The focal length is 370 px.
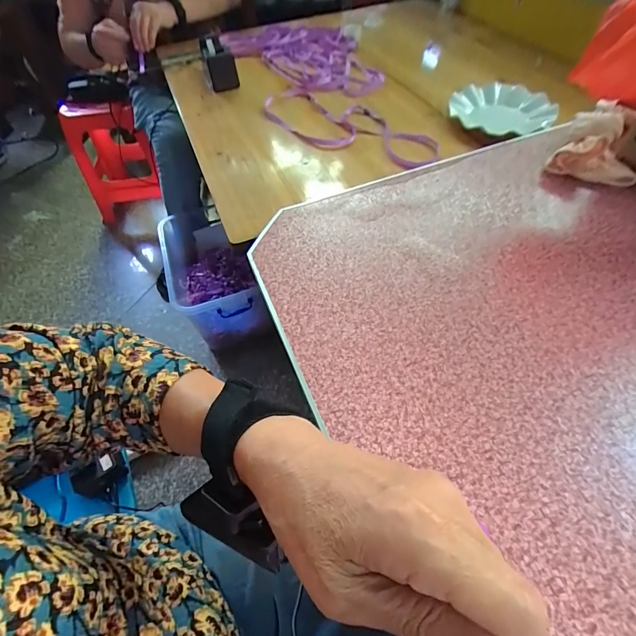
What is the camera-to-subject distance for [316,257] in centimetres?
45.5

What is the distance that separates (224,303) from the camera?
3.504ft

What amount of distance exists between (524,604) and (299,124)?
785 mm

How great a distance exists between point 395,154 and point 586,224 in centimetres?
29.8

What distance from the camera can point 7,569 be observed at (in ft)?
0.583

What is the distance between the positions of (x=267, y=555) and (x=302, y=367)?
18.4 centimetres

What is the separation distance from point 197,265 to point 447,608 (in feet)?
4.359

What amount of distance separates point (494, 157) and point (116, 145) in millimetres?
1843

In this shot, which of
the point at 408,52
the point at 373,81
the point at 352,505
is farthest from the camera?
the point at 408,52

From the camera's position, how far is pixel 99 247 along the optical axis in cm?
164.6

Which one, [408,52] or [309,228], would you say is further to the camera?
[408,52]

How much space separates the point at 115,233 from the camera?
1.685 m

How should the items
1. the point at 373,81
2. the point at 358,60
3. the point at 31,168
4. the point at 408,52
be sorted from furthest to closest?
1. the point at 31,168
2. the point at 408,52
3. the point at 358,60
4. the point at 373,81

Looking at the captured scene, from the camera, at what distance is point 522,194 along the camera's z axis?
49.5cm

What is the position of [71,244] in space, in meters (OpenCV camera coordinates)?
(-1.090, -0.325, 1.620)

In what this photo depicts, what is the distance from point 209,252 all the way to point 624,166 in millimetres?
1229

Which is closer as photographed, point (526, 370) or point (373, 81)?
point (526, 370)

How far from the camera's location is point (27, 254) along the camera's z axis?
1.615m

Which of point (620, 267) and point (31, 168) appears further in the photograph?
point (31, 168)

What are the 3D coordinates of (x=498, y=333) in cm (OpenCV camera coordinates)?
(18.5, 1.6, 37.7)

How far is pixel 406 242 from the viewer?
459 millimetres

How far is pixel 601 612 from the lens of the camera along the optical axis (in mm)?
245

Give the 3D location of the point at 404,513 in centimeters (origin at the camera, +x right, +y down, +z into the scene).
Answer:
(3.2, 7.2, 13.6)
